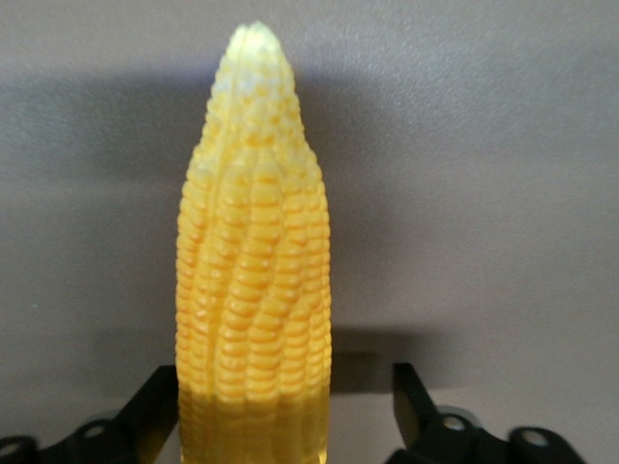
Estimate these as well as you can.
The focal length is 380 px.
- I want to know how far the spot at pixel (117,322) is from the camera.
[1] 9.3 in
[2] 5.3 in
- 2
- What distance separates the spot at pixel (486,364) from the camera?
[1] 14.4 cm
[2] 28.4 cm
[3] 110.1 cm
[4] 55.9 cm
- 1
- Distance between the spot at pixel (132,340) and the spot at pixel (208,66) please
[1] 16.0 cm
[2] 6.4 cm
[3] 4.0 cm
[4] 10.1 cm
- 4
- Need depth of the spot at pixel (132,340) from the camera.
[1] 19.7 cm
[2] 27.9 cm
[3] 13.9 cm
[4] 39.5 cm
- 3
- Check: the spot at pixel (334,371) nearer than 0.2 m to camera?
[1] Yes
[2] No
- 1
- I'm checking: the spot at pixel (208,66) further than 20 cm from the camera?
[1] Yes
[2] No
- 2
